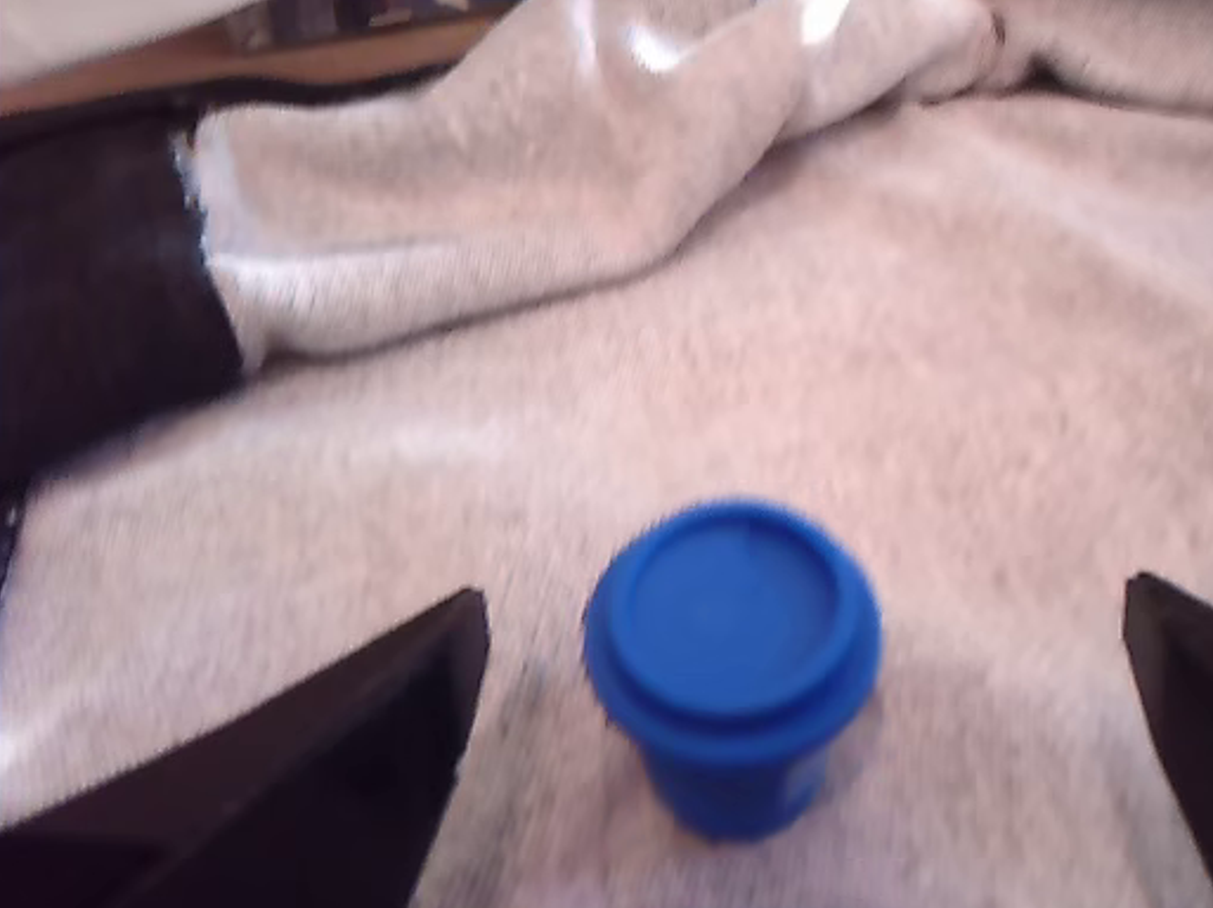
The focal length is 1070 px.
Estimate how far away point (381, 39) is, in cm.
36.2
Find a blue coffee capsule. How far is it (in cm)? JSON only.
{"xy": [731, 658], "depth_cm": 12.3}
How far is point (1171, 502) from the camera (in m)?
0.197
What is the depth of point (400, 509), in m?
0.198
